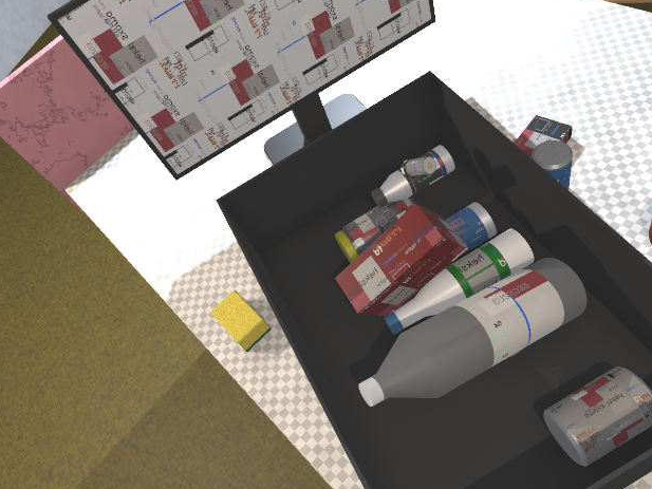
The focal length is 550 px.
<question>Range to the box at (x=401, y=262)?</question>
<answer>74 centimetres</answer>
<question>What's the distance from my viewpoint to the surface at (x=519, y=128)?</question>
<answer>100 centimetres</answer>
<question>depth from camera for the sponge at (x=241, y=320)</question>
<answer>90 centimetres</answer>
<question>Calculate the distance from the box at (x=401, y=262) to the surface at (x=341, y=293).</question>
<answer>20 centimetres</answer>
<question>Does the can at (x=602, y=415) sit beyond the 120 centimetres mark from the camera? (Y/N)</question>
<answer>N</answer>
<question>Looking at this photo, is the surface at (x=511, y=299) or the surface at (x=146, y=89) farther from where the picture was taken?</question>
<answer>The surface at (x=146, y=89)</answer>
